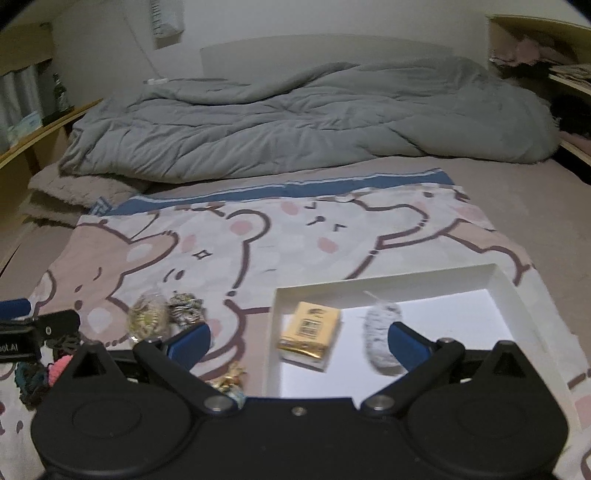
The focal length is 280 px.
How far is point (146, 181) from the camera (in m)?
0.742
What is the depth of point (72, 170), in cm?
57.1
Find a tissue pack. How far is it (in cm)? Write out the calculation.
Pixel: (310, 329)
Endpoints: (284, 327), (334, 341)
Size in pixels = sqrt((334 - 284)**2 + (341 - 327)**2) = 52 px
True size ~ 6.1 cm
Distance from the camera = focal length * true size / size in pixels = 280 * 6.1 / 52 = 32.8 cm
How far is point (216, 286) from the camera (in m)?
0.412
